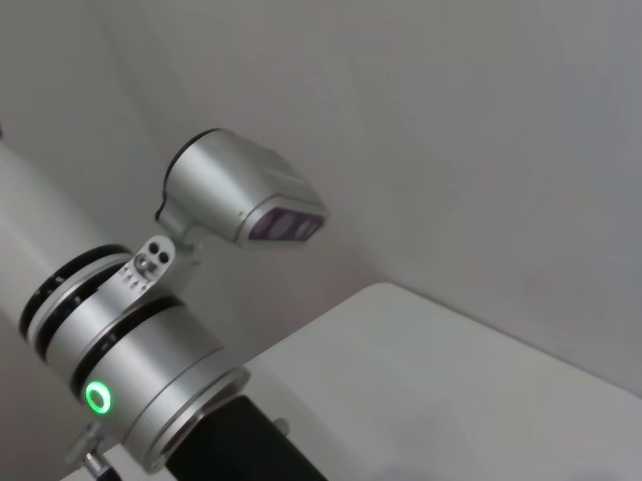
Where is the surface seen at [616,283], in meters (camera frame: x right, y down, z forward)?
(0.214, 0.031, 0.455)

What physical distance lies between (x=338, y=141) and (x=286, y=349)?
10.00 inches

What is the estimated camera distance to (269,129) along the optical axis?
0.82 metres

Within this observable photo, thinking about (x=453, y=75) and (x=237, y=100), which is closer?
(x=453, y=75)

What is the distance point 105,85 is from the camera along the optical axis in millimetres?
1116

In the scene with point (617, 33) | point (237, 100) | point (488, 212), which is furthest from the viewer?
point (237, 100)

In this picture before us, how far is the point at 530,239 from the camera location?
51.0cm

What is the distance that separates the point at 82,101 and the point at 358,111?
68.4 centimetres

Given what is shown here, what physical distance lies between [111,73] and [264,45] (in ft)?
1.68

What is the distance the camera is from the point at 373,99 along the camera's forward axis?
1.957 feet

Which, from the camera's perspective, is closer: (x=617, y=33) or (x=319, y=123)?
(x=617, y=33)

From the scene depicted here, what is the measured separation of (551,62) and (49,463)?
100.8 cm

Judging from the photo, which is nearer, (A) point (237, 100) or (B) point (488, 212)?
(B) point (488, 212)

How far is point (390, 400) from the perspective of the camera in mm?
587

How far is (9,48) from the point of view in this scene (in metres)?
1.03

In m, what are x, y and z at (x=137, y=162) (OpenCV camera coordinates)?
(-0.367, -0.153, 1.181)

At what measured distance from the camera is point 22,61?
1048 mm

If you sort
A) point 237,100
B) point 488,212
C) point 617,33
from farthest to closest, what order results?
1. point 237,100
2. point 488,212
3. point 617,33

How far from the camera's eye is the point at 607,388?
511 mm

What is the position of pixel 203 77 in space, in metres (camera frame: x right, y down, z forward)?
(-0.187, -0.247, 0.917)

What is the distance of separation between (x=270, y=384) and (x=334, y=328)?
0.11 m

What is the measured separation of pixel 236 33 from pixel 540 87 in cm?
45.3

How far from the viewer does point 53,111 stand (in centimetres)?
109.1
